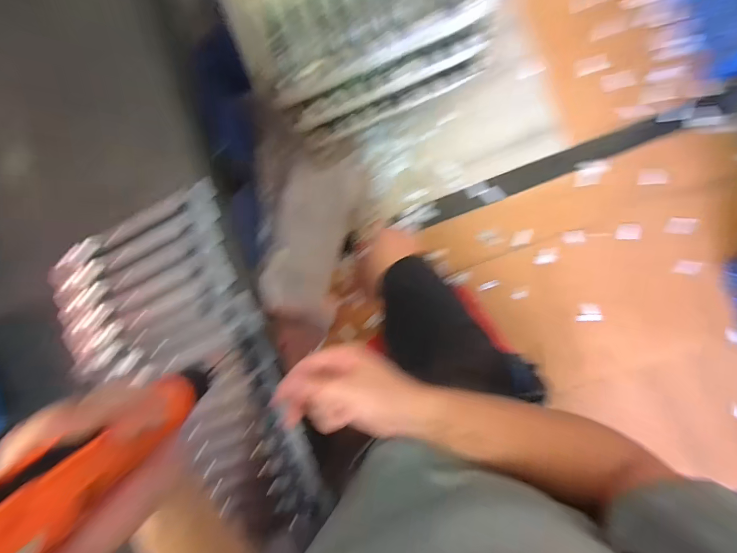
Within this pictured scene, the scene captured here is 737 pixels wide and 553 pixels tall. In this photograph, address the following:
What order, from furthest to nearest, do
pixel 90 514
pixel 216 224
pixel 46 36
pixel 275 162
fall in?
pixel 275 162
pixel 46 36
pixel 216 224
pixel 90 514

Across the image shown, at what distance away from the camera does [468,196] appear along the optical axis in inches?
40.39

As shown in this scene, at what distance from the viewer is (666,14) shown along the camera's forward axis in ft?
3.007

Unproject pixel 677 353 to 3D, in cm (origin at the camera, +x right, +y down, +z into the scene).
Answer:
(92.1, 23.0, 98.5)

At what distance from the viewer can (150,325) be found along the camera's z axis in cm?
37.9

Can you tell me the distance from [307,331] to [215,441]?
2.395ft

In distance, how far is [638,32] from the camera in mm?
955

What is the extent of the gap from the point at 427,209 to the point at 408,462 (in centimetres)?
80.0

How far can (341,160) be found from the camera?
1.059 m

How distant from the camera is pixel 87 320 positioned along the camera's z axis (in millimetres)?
366

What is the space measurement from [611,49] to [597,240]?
56.1 cm

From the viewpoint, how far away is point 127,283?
0.372 metres

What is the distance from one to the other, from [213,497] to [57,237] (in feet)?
1.255

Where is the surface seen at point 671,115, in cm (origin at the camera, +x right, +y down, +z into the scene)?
(87.6, -46.6, 95.5)

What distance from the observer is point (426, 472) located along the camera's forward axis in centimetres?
35.2

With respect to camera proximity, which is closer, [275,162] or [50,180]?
[50,180]

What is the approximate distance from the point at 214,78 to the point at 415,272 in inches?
26.70

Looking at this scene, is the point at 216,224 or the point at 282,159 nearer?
the point at 216,224

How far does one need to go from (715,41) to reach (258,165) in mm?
1303

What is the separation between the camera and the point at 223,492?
388 mm

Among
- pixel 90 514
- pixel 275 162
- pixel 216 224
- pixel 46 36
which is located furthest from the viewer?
pixel 275 162

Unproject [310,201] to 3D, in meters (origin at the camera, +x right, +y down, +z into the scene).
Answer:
(-0.189, -0.244, 1.078)

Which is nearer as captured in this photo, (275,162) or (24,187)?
(24,187)
